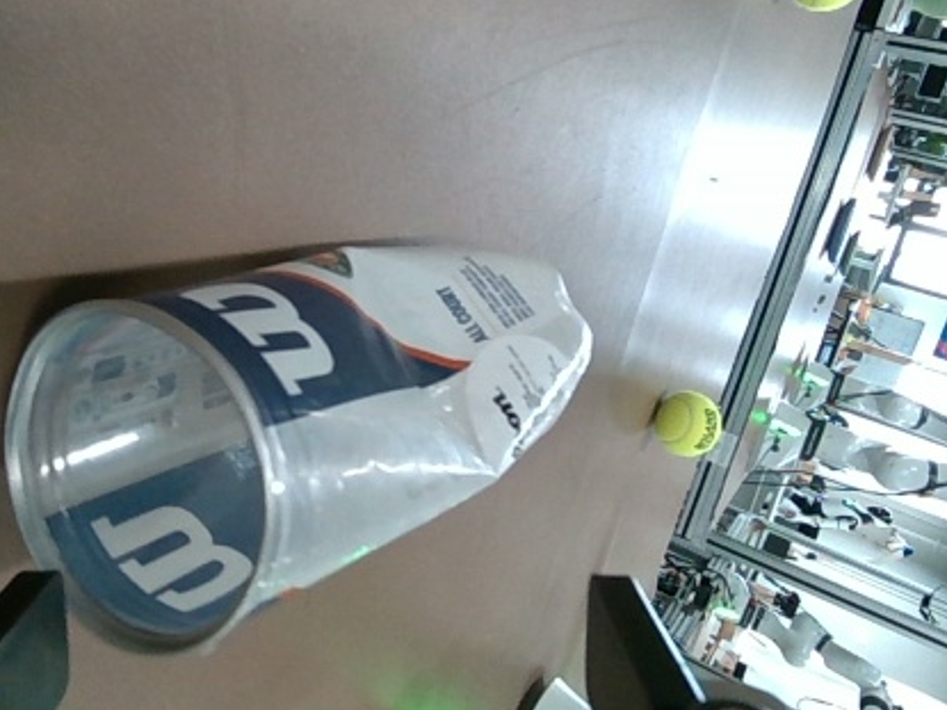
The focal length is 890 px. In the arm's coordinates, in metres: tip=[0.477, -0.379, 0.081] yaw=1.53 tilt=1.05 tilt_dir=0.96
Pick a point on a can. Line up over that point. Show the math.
Can: pixel (295, 430)
Spot straight below the gripper: (248, 578)
Gap right in the image ≈ 0.024 m
Gap up in the image ≈ 0.017 m
Image right, in the arm's axes = (cos(yaw), sin(yaw)) = (cos(1.53), sin(1.53)) = (0.041, 0.999)
Image up, in the arm's axes = (-sin(yaw), cos(yaw)) = (-0.999, 0.041)
Move = gap right × image right + gap up × image up = 0.024 × (0.041, 0.999) + 0.017 × (-0.999, 0.041) = (-0.016, 0.025) m
Goal = tip + move = (0.477, -0.379) + (-0.016, 0.025) = (0.461, -0.354) m
Length of the move = √((-0.016)² + 0.025²) = 0.030 m
Already lined up (within 0.02 m)? 0.030 ≥ 0.02, so no
